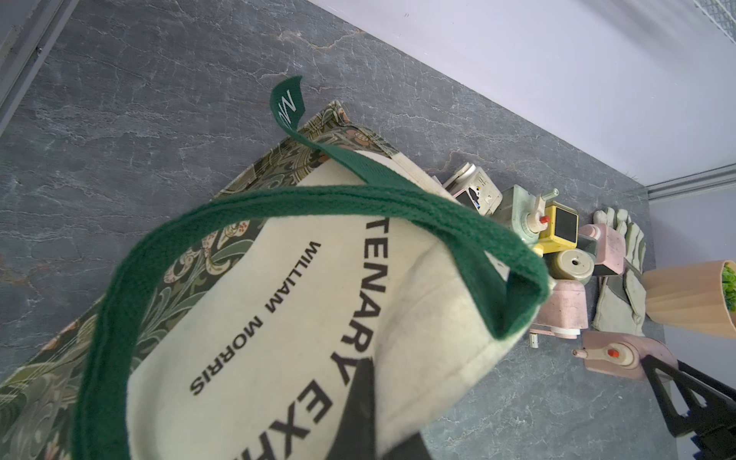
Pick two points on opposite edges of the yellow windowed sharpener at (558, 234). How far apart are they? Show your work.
Actual size ≈ 6.5 cm
Edge pixels: (555, 251), (565, 206)
Apparent size = √((565 − 555)² + (251 − 206)²) = 46 px
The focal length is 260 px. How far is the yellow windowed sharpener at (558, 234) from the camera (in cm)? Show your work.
Depth = focal length × actual size ÷ apparent size = 260 × 6.5 ÷ 46 = 36.7 cm
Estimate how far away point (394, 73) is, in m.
0.414
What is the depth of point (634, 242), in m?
0.561
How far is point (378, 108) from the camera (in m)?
0.391
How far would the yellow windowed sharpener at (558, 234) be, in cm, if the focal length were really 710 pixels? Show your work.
Depth = focal length × actual size ÷ apparent size = 710 × 6.5 ÷ 46 = 100.3 cm
